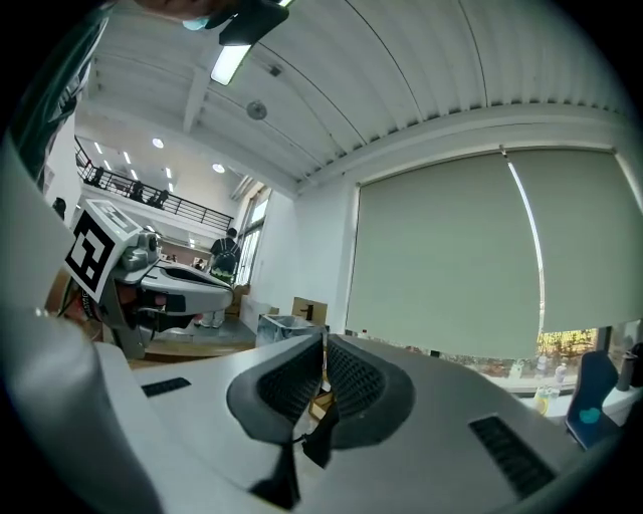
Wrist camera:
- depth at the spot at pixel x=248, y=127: 4.9 feet.
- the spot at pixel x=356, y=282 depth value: 5.6 feet.
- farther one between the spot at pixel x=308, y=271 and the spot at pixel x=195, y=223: The spot at pixel x=195, y=223.
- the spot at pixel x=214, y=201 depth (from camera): 19.0 feet.
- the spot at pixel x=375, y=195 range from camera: 6.0 feet.
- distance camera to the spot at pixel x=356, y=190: 6.5 feet.
